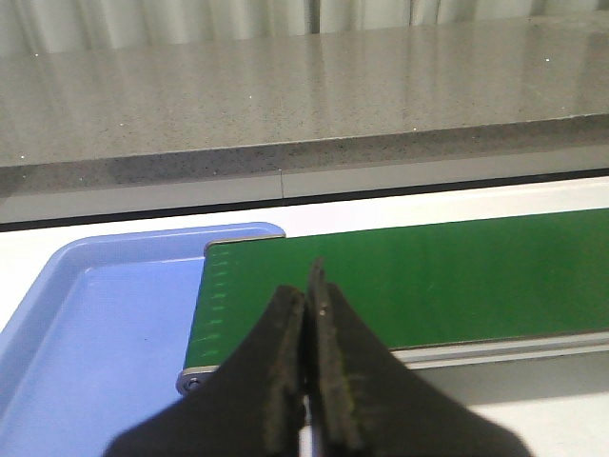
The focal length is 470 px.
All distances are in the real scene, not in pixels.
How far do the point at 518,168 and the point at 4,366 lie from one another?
60.9 centimetres

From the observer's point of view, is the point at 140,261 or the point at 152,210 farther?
the point at 152,210

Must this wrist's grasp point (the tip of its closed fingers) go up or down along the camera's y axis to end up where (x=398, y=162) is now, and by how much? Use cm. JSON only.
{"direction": "up", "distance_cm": 9.4}

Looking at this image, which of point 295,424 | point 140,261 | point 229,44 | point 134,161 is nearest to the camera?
point 295,424

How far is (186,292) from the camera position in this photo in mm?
492

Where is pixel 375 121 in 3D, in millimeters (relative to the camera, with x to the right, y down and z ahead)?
(93, -117, 623)

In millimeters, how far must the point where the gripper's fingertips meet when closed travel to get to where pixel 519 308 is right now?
294

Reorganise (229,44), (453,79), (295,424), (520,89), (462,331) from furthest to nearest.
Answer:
(229,44), (453,79), (520,89), (462,331), (295,424)

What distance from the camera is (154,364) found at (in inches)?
16.32

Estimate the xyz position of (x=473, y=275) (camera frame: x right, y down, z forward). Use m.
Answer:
(0.140, 0.055, 0.392)

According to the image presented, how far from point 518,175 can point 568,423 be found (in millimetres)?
357

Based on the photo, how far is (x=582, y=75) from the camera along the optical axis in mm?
724

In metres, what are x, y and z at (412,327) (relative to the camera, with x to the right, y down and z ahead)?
(0.080, 0.087, 0.350)

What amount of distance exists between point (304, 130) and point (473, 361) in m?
0.367

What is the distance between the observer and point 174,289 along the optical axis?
0.498m

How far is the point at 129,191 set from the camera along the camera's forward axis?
0.612m

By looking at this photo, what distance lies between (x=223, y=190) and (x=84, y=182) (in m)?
0.172

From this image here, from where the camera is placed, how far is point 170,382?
39.7 cm

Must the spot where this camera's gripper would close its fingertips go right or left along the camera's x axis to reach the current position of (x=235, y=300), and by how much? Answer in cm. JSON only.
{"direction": "left", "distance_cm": 5.7}

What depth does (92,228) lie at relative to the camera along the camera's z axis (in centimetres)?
61.6

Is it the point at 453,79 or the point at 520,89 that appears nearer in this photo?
the point at 520,89

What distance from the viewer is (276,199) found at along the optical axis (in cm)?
63.6

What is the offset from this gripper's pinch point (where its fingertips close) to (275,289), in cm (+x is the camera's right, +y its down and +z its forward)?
(-2.5, 3.5, 27.8)

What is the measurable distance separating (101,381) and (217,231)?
0.195 meters

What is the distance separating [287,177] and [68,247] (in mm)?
270

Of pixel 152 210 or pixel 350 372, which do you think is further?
pixel 152 210

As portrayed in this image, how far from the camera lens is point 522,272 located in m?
0.392
